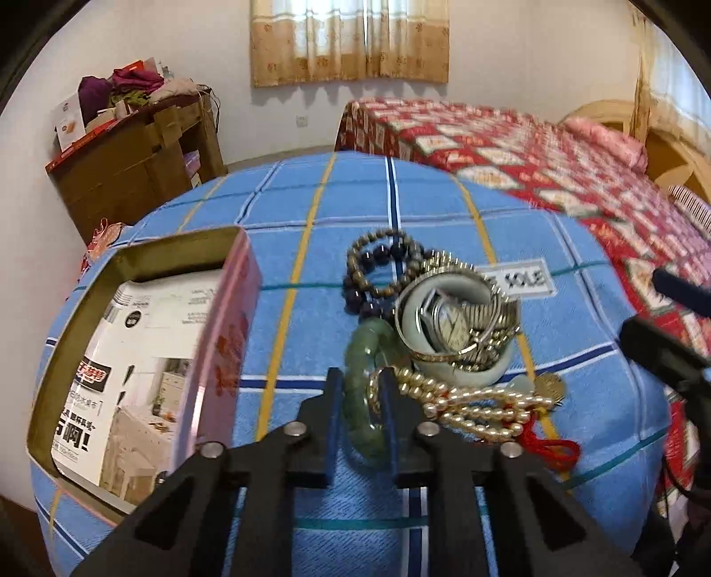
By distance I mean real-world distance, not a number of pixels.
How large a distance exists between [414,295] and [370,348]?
46 millimetres

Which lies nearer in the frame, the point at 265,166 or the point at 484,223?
the point at 484,223

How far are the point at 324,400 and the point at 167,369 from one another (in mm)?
129

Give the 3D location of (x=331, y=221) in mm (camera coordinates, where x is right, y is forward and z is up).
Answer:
(-26, 247, 79)

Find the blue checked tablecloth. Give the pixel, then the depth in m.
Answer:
(443, 212), 0.245 m

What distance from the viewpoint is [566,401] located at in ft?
0.395

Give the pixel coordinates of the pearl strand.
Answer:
(466, 400)

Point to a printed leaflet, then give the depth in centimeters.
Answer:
[133,346], 15.9 centimeters

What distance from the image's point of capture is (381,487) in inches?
4.26

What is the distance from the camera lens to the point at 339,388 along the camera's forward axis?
0.343 feet

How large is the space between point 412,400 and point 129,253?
10.26 inches

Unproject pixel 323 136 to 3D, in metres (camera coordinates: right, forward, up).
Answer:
(-0.287, 1.876, 1.365)

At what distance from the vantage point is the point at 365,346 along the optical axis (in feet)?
0.425

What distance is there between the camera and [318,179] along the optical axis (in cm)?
30.3

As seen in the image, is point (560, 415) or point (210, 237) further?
point (210, 237)

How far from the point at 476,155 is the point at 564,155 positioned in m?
0.485

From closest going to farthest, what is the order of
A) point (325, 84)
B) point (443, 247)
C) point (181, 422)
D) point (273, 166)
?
point (181, 422)
point (443, 247)
point (273, 166)
point (325, 84)

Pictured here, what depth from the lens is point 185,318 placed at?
177mm

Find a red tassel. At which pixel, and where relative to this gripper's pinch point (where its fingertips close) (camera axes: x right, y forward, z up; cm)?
(546, 448), offset (9.8, -2.7, -4.0)

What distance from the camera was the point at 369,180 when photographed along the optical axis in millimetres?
294

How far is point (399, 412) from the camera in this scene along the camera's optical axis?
0.290 ft
